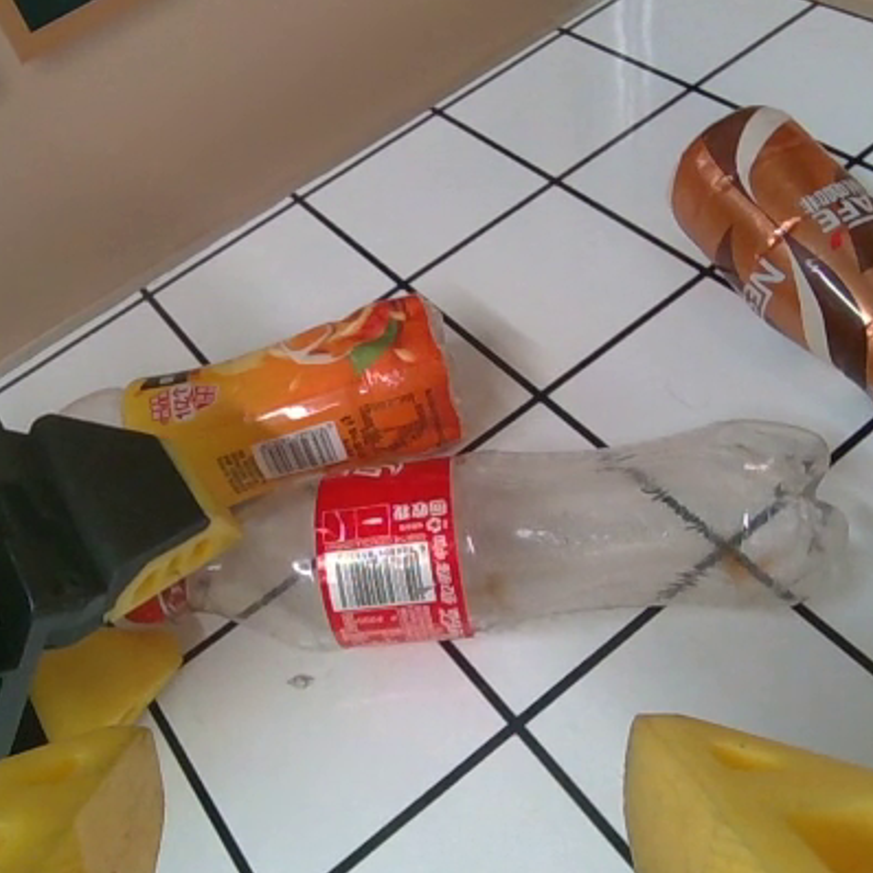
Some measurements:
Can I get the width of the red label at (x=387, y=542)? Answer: That'd be about 44 millimeters.
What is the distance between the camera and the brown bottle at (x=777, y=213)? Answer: The brown bottle at (x=777, y=213) sits about 330 millimeters away.
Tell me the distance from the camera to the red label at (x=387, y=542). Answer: The red label at (x=387, y=542) sits about 273 millimeters away.
